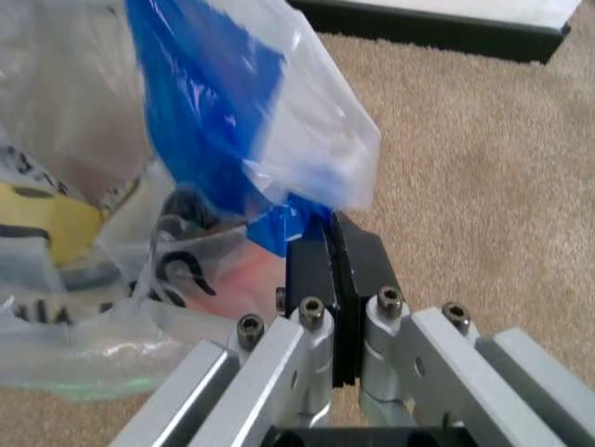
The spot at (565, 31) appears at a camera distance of 49 cm.
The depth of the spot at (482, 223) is 44 cm.
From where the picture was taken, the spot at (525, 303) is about 40 cm away.
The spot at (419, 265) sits 42 cm from the camera.
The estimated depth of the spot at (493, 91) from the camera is 51 cm.
